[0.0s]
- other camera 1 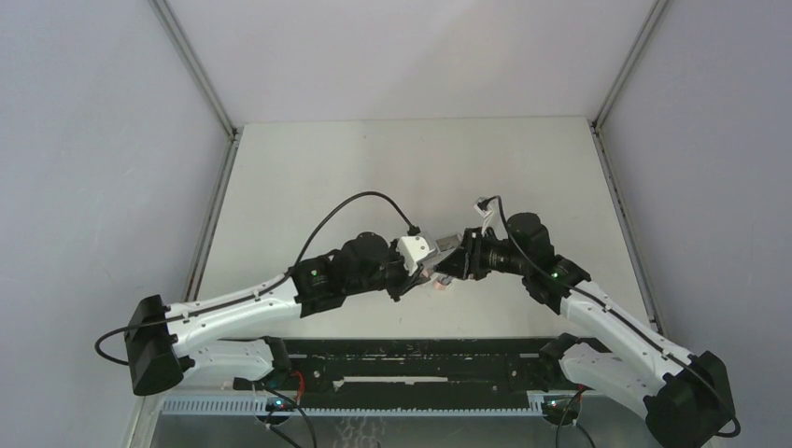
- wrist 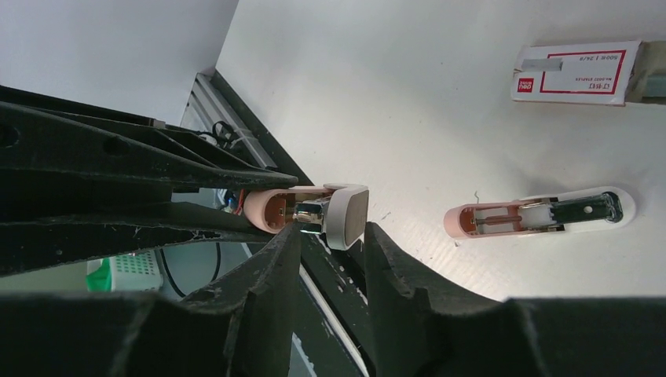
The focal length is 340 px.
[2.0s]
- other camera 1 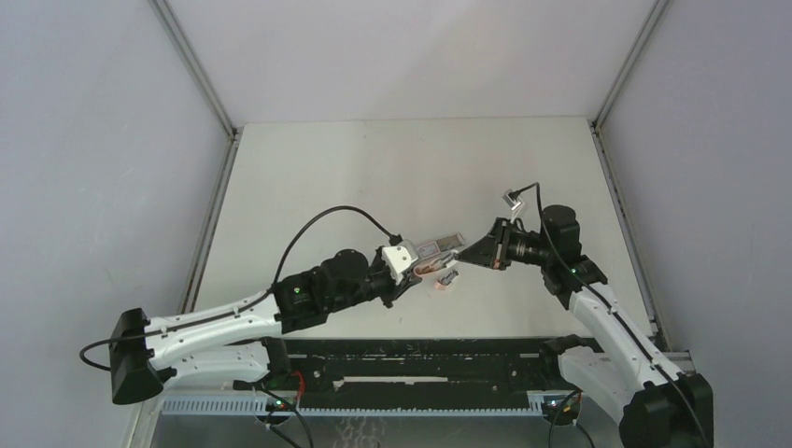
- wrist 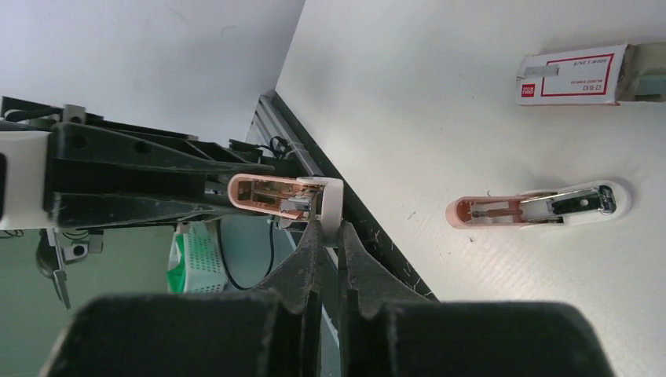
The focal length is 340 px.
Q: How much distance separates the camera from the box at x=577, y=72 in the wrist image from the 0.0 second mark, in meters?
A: Around 0.218 meters
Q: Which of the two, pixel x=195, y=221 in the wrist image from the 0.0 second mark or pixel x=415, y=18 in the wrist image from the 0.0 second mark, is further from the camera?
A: Pixel x=415, y=18 in the wrist image from the 0.0 second mark
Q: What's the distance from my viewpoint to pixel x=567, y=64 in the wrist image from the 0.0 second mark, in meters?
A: Around 0.222 meters
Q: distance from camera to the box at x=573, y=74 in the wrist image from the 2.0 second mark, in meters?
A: Around 0.235 meters
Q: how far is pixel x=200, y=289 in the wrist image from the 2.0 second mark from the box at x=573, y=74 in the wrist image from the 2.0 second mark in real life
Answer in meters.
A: Around 0.804 meters
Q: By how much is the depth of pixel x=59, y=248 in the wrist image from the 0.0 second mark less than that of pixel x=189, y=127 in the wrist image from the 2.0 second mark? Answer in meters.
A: 0.667 meters
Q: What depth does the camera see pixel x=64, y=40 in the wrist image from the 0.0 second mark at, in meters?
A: Around 0.570 meters
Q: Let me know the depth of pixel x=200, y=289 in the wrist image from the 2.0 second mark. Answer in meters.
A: Around 0.791 meters
